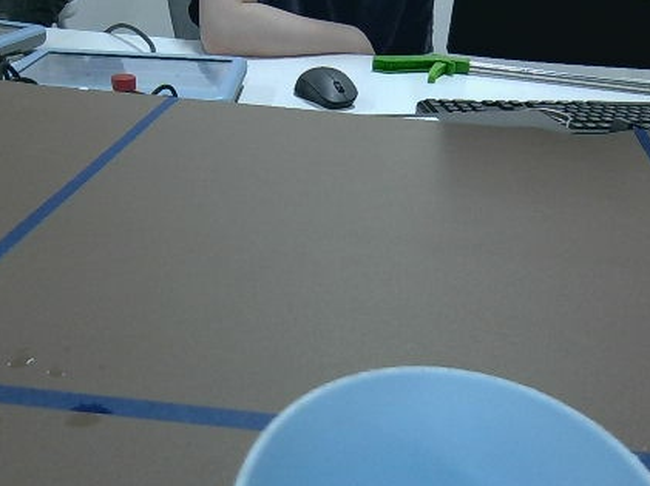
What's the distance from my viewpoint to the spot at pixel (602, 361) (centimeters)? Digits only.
30.9
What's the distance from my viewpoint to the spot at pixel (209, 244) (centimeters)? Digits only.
39.3
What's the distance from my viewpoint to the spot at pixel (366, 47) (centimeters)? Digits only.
122.8
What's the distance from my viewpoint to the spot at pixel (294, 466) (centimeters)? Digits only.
14.2
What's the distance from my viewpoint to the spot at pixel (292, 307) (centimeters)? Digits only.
33.9
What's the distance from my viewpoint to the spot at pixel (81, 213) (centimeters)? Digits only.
42.0
